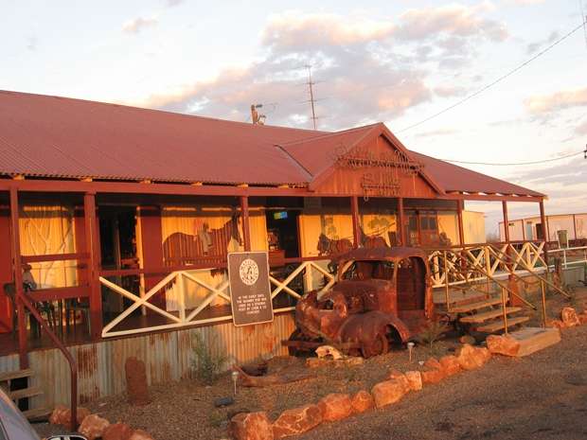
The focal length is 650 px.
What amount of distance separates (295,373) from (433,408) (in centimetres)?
280

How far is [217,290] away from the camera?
456 inches

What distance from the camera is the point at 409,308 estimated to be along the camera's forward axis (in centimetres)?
1246

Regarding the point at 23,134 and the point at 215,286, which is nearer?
the point at 23,134

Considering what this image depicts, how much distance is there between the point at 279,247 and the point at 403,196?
344 centimetres

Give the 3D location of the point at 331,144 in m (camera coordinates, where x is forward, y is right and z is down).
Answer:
(15.19, 0.89, -1.76)

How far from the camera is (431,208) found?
20391 millimetres

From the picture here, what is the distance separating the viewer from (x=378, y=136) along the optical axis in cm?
1547

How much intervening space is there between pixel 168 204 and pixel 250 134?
161 inches

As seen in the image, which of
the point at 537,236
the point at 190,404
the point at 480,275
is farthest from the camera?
the point at 537,236

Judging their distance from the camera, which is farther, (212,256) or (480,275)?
(480,275)

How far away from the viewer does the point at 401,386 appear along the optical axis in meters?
8.59

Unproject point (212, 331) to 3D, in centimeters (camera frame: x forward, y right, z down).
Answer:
(1142, -141, 195)

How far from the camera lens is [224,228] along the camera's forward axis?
15.1 meters

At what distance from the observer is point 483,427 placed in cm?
714

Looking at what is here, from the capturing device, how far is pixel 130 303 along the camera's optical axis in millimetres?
13859

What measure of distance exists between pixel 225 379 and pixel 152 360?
1210mm

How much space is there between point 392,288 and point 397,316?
599 mm

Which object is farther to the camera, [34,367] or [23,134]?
[23,134]

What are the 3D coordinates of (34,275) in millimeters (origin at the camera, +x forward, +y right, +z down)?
(11914, -4720, 1018)

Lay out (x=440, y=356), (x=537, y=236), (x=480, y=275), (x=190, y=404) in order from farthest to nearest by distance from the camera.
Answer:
(x=537, y=236), (x=480, y=275), (x=440, y=356), (x=190, y=404)

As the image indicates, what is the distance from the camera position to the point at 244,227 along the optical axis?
1209cm

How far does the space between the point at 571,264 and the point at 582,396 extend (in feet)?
54.4
